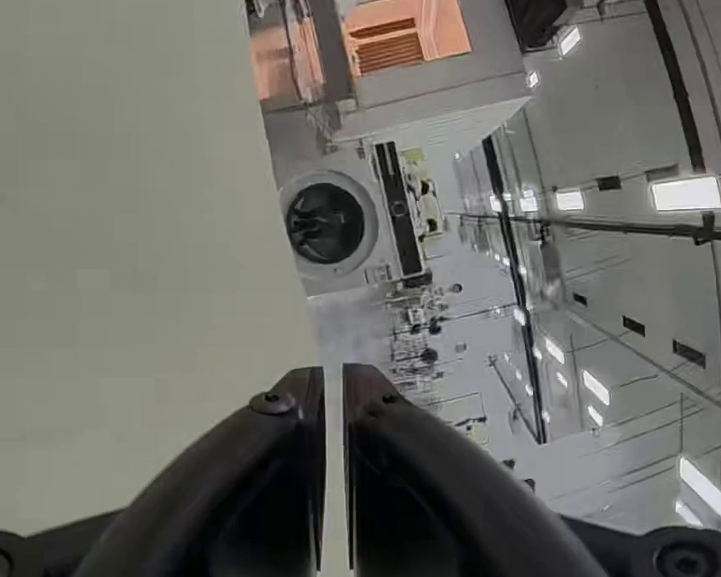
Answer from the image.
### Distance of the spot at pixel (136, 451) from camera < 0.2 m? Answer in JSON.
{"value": false}

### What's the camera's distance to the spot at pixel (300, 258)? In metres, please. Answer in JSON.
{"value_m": 2.09}

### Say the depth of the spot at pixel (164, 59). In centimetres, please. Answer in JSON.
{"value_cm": 49}

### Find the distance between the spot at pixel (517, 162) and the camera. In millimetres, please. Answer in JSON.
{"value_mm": 9069}

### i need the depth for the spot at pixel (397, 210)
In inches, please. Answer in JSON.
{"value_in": 78}

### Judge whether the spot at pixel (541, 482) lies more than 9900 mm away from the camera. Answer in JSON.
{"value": false}

